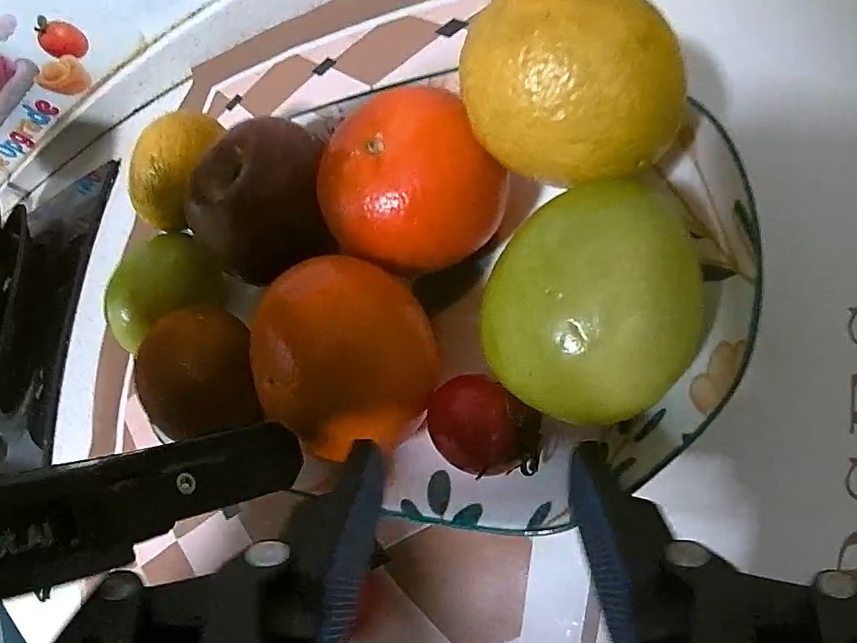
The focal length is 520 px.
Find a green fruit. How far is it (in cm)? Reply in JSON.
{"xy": [592, 298], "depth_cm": 10.7}
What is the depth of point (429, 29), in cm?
23.5
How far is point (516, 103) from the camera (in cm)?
11.4
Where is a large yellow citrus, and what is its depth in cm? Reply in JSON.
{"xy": [569, 66], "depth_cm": 10.5}
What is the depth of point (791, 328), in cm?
13.5
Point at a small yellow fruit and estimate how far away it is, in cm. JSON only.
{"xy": [171, 146], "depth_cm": 18.6}
